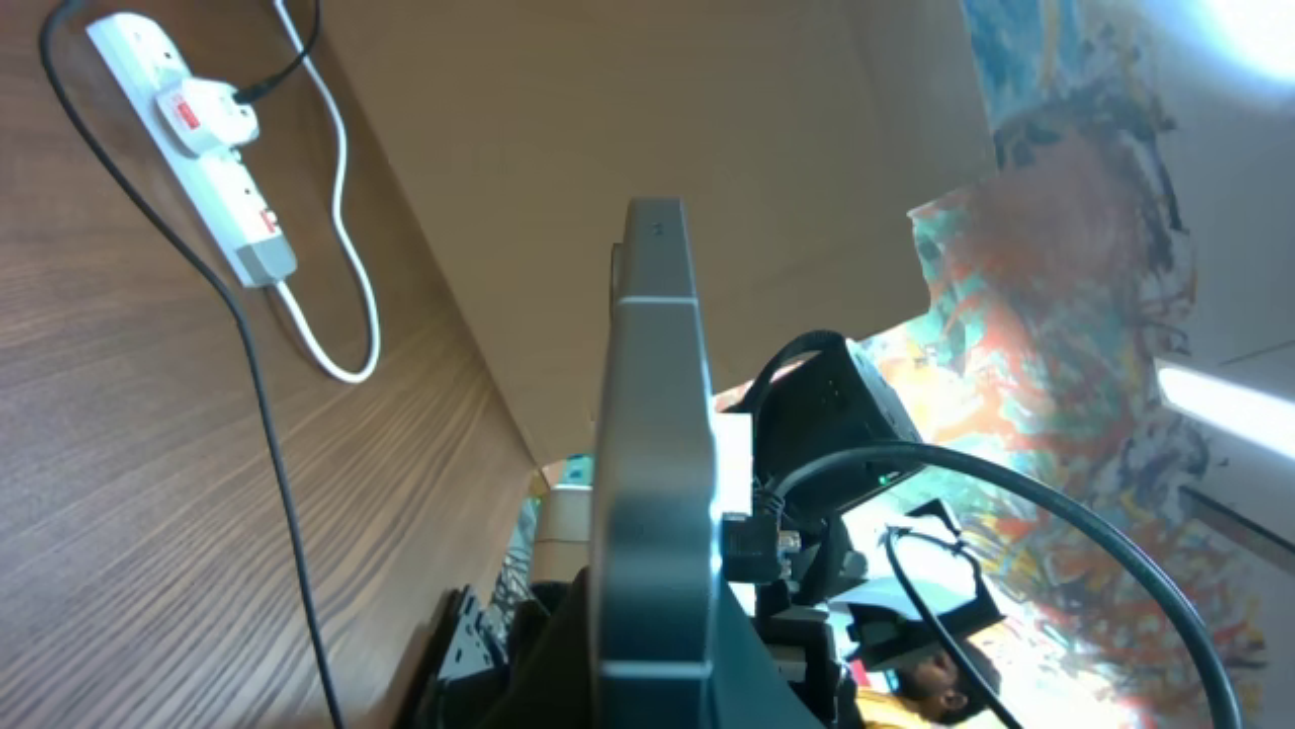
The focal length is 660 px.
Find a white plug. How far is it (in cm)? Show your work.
Pixel: (209, 120)
Edge pixels: (176, 137), (234, 96)
Apparent span = sqrt((234 - 176)**2 + (137 - 96)**2) = 71 px
Real span ~ 5.0 cm
Distance = focal length * real span / apparent span = 660 * 5.0 / 71 = 46.5 cm
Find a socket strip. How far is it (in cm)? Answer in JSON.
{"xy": [136, 49], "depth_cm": 45.4}
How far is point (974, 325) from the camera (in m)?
2.44
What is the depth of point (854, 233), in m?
0.93
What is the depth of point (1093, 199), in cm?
230.7
